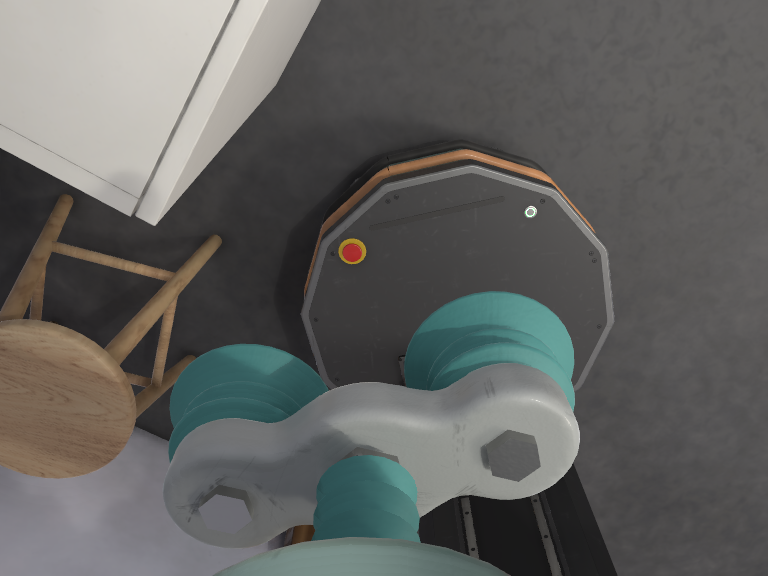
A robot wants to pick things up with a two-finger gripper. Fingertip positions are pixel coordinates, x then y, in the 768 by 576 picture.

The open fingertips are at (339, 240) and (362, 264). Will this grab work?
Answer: Yes

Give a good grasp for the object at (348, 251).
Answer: [[335, 249], [368, 252]]

